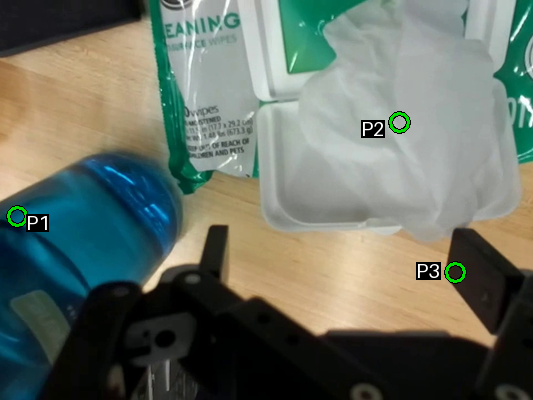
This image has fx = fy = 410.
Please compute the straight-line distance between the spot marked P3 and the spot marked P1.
Roughly 20 cm.
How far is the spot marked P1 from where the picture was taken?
Roughly 19 cm.
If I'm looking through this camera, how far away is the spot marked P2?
Roughly 16 cm.
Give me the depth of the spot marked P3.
Roughly 16 cm.
